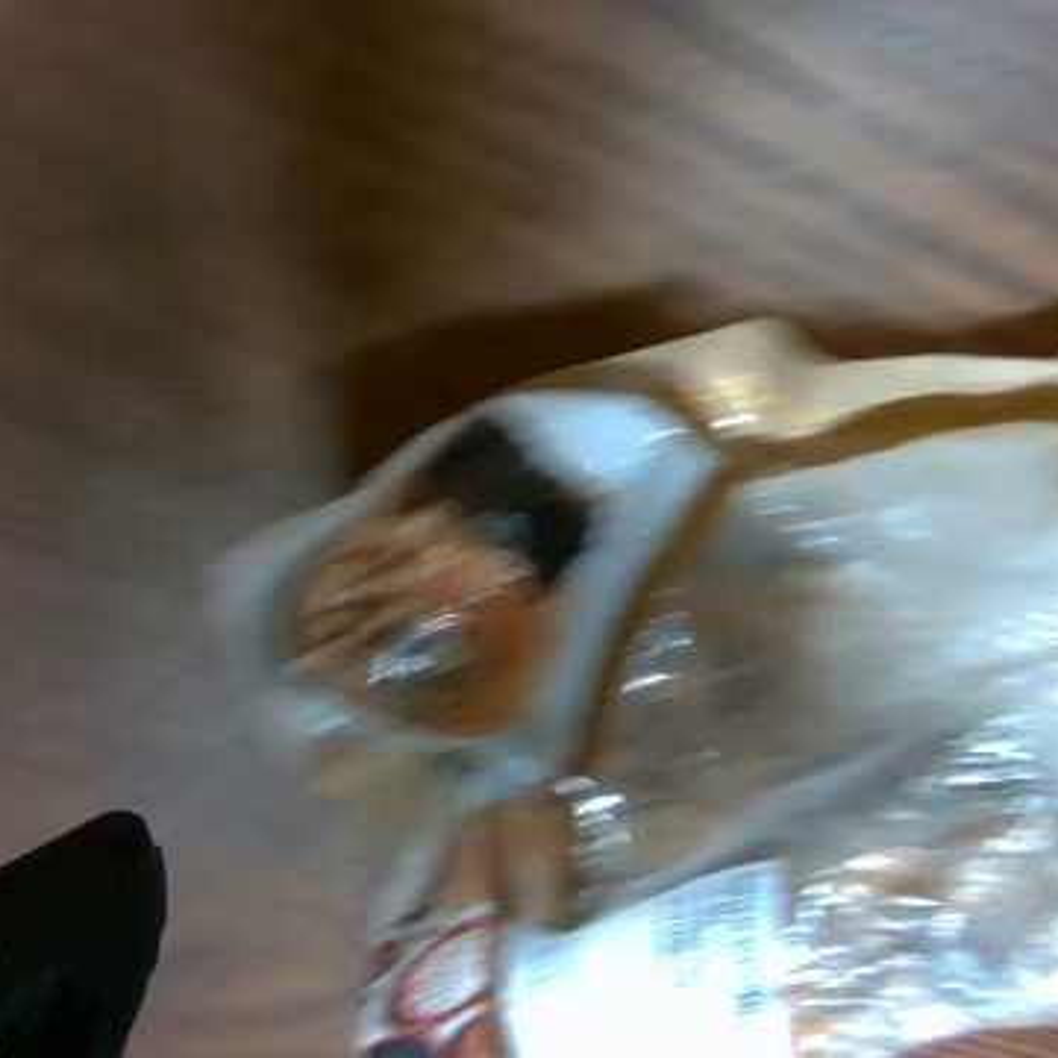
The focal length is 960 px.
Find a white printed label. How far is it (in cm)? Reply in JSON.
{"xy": [659, 983], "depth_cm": 13.8}
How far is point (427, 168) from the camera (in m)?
0.114
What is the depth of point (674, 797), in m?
0.136
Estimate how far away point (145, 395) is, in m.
0.122
